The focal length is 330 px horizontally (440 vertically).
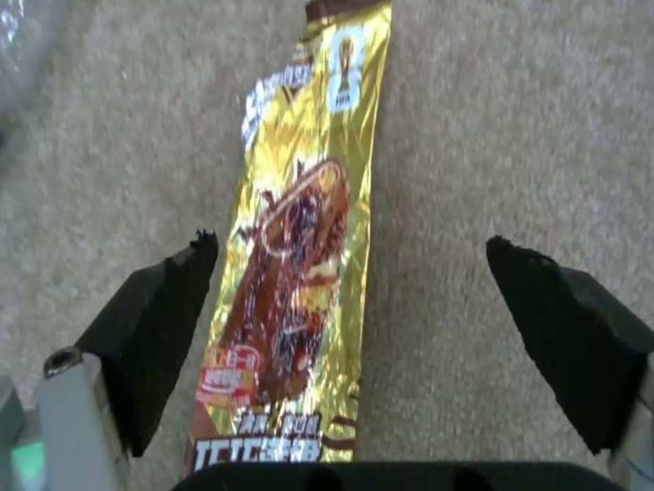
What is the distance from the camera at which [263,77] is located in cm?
18.4

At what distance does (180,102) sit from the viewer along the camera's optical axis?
0.602 feet

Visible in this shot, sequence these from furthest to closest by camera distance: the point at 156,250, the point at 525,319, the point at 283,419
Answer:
the point at 156,250 → the point at 283,419 → the point at 525,319

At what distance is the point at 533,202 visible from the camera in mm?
168

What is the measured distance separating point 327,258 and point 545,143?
0.410 ft

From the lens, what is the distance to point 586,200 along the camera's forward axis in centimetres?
16.7

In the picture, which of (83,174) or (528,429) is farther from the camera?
(83,174)

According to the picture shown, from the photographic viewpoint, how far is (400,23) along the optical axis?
18.8 centimetres

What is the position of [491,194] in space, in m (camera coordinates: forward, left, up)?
(0.169, -0.084, 0.020)

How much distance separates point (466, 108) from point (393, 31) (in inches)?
2.08

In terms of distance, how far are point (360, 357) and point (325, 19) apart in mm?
135

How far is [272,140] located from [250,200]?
0.026 m

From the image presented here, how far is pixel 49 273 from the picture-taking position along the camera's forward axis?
0.556ft

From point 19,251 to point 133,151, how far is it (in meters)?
0.069

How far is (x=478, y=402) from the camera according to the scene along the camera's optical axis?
6.01 inches

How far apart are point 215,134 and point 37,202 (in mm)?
98

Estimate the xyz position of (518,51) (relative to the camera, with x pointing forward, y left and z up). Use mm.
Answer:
(182, -106, 81)

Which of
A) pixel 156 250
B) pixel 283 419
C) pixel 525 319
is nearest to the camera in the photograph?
pixel 525 319

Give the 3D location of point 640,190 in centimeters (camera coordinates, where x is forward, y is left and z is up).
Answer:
(16.7, -15.9, 2.2)

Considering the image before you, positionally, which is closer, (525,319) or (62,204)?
(525,319)

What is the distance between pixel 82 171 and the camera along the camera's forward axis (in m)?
0.178

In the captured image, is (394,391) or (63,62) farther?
(63,62)

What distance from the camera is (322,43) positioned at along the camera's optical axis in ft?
0.575
